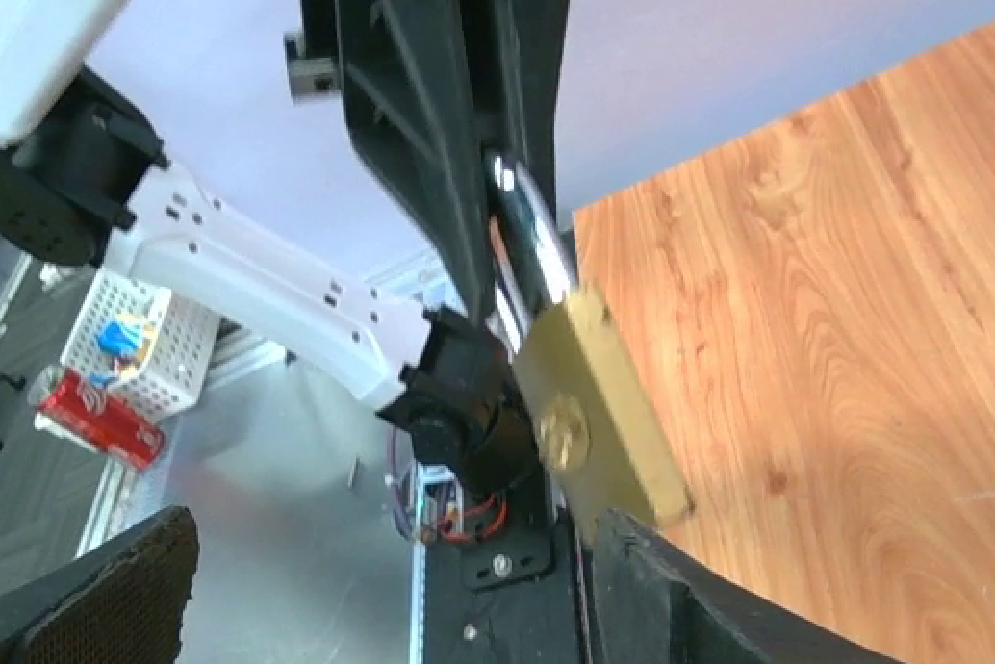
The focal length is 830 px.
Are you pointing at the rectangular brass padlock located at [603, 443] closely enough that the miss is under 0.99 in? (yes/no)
no
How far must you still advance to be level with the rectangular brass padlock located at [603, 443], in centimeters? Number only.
2.3
